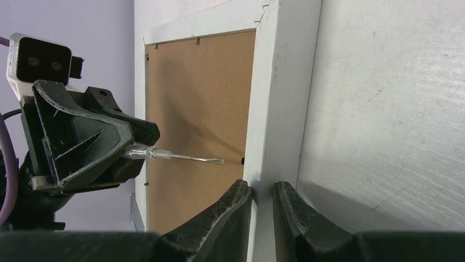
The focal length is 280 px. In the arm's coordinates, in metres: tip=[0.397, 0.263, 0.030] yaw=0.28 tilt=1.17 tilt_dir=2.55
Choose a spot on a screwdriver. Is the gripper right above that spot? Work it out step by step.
Screwdriver: at (137, 152)
Spot straight below the gripper: (261, 186)
Error right in the picture ~ -0.112 m
Error up in the picture ~ 0.011 m
Picture right, in the arm's axes = (cos(yaw), sin(yaw)) = (cos(0.28), sin(0.28)) = (0.961, 0.276)
Picture up, in the arm's axes = (-sin(yaw), cos(yaw)) = (-0.276, 0.961)
Move = error right * picture right + error up * picture up = -0.112 * (0.961, 0.276) + 0.011 * (-0.276, 0.961) = (-0.111, -0.020) m
Target = tip + move = (0.397, 0.263) + (-0.111, -0.020) = (0.286, 0.243) m
Length of the move = sqrt((-0.111)**2 + (-0.020)**2) = 0.113 m
Lined up (within 0.02 m)? 0.113 >= 0.02, so no
